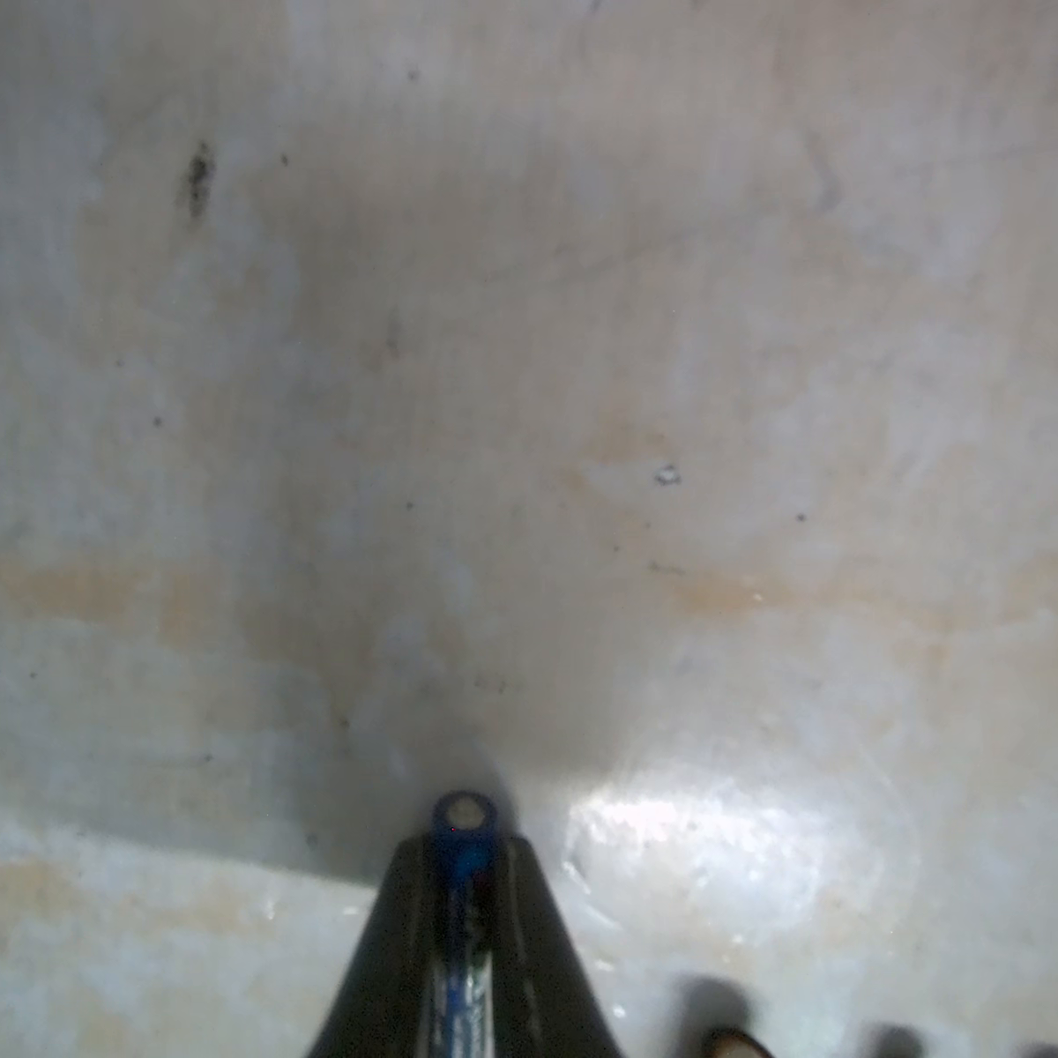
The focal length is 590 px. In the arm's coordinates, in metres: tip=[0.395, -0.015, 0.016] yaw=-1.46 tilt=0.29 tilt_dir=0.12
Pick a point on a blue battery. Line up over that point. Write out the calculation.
Blue battery: at (463, 815)
Going straight down, the gripper lands at: (479, 865)
Offset right in the picture: about -0.003 m
Offset up in the picture: about 0.009 m
Picture right, in the arm's axes = (cos(yaw), sin(yaw)) = (cos(-1.46), sin(-1.46)) = (0.111, -0.994)
Picture up, in the arm's axes = (-sin(yaw), cos(yaw)) = (0.994, 0.111)
Move = offset right * picture right + offset up * picture up = -0.003 * (0.111, -0.994) + 0.009 * (0.994, 0.111) = (0.009, 0.004) m
Goal = tip + move = (0.395, -0.015) + (0.009, 0.004) = (0.404, -0.011) m
Distance to move = sqrt(0.009^2 + 0.004^2) = 0.010 m
Already lined up (within 0.02 m)? 0.010 < 0.02, so yes
